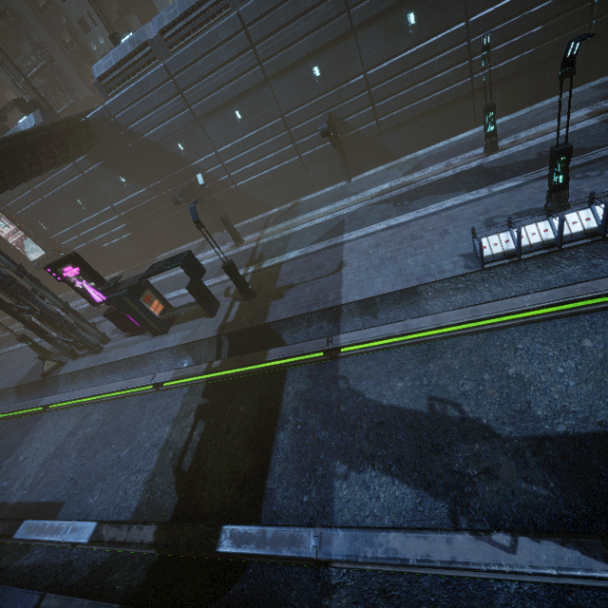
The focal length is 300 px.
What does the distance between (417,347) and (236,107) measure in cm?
2087

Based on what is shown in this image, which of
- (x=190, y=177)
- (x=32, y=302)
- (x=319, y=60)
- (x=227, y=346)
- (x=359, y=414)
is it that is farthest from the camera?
(x=190, y=177)

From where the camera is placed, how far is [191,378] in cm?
1553

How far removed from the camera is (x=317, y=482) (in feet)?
31.0

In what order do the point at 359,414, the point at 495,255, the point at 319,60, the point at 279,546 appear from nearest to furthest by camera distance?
the point at 279,546 → the point at 359,414 → the point at 495,255 → the point at 319,60

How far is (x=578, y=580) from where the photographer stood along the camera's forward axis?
19.2ft

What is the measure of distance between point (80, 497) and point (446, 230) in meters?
20.1

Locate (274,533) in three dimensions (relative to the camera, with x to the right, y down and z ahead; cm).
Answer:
(-81, 621, 823)

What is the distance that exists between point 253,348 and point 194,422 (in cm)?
418

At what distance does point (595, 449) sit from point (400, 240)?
10391 millimetres

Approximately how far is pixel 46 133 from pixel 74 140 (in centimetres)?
213

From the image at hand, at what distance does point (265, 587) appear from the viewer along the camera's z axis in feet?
25.8

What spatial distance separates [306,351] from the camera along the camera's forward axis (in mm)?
12742

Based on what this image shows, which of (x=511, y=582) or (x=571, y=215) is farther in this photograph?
(x=571, y=215)

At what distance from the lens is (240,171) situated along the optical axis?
24547 mm

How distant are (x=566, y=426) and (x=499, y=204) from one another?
988 cm

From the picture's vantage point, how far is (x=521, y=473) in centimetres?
753

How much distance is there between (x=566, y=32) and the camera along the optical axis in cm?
1731

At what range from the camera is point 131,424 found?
603 inches

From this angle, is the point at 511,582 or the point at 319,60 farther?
the point at 319,60

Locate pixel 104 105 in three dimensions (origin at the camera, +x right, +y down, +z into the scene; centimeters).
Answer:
(-1483, -1476, 2266)

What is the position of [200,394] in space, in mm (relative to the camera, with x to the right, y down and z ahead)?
(-4985, 4388, 14703)
